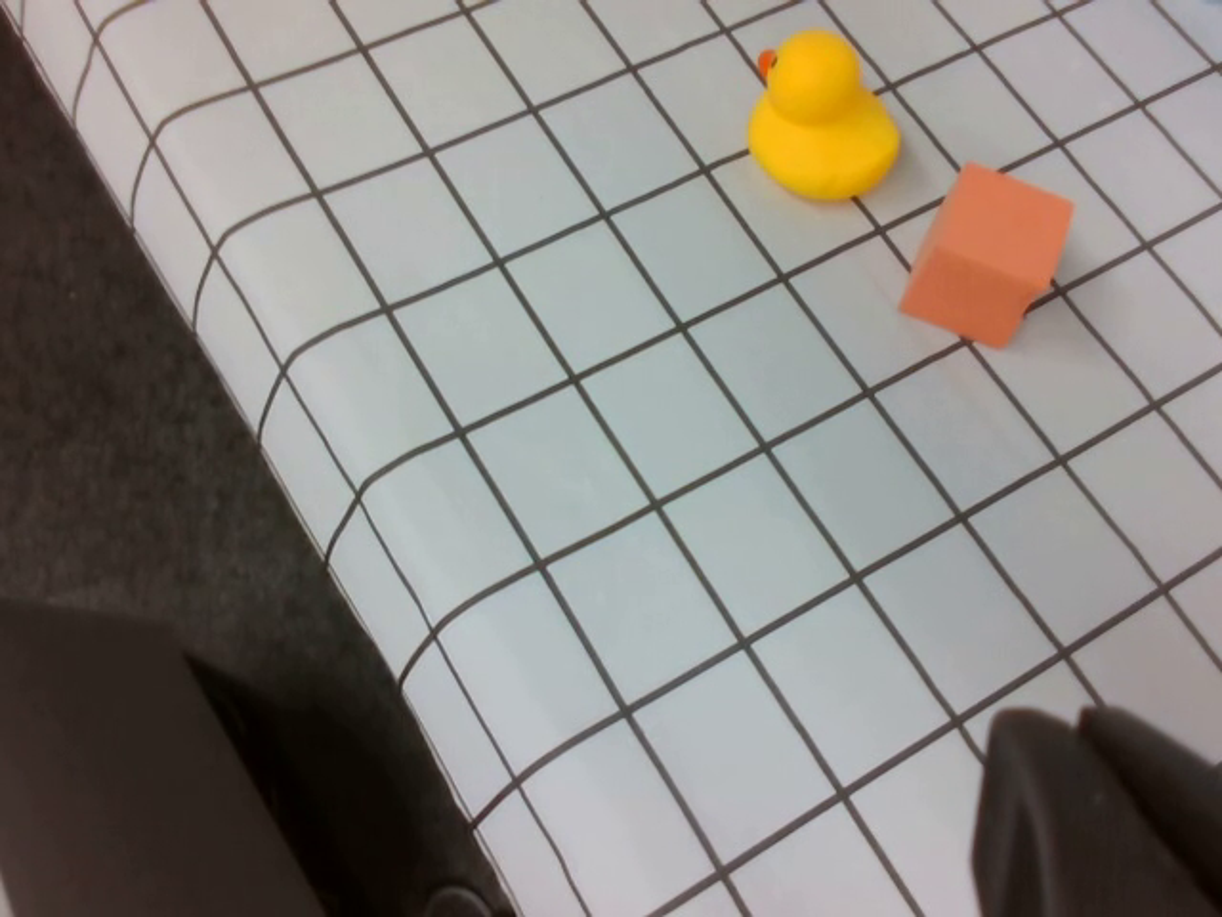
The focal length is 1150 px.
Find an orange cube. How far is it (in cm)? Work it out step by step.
Location: (990, 249)
Edges: (957, 334), (1019, 179)
Apparent size = sqrt((1019 - 957)^2 + (334 - 179)^2) = 167 px
Physical size: about 5.1 cm
Distance = focal length * physical size / apparent size = 1150 * 5.1 / 167 = 35.1 cm
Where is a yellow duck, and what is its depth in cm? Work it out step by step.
Location: (821, 134)
Edges: (775, 52), (854, 196)
Apparent size = sqrt((854 - 775)^2 + (196 - 52)^2) = 164 px
Physical size: about 5.5 cm
Distance = focal length * physical size / apparent size = 1150 * 5.5 / 164 = 38.6 cm
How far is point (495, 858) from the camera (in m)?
0.33
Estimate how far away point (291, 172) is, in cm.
38.5
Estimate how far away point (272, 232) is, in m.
0.38
